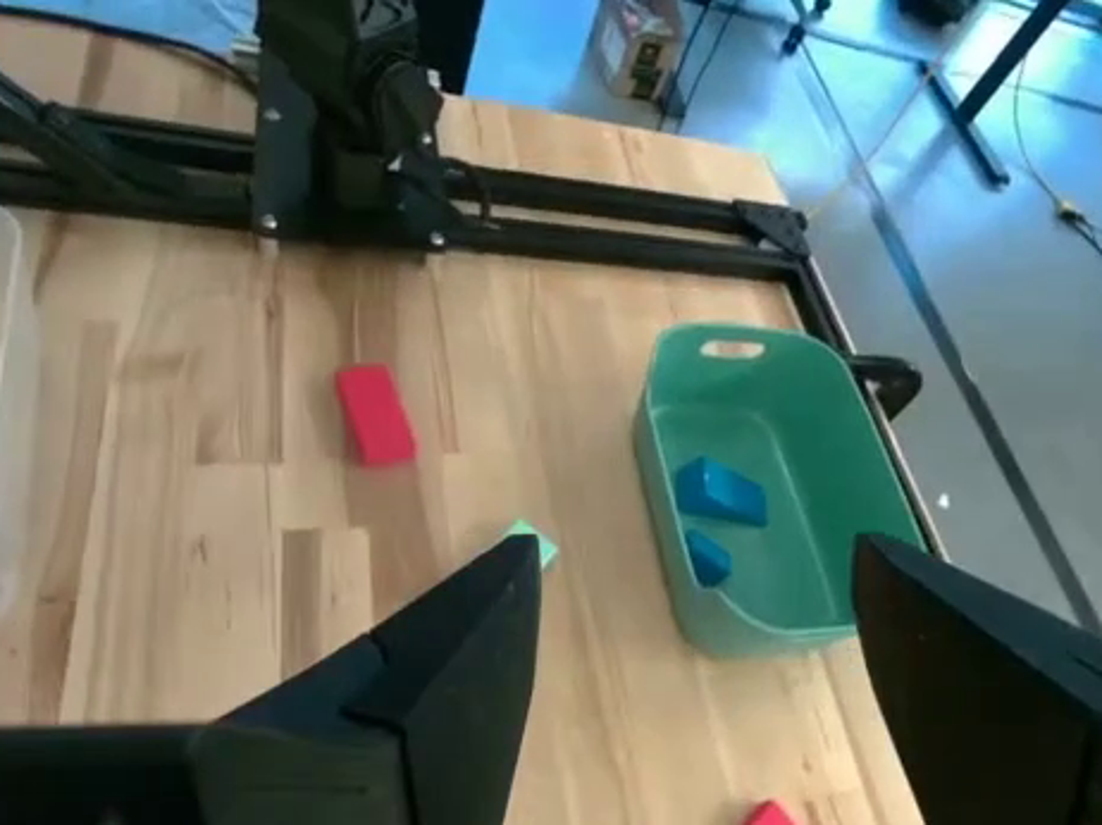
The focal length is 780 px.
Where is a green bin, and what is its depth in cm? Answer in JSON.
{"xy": [752, 404], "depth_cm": 57.0}
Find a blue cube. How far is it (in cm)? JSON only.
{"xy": [721, 492], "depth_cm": 50.5}
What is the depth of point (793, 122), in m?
2.72
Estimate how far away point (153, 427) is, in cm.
41.9
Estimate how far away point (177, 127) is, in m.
0.52
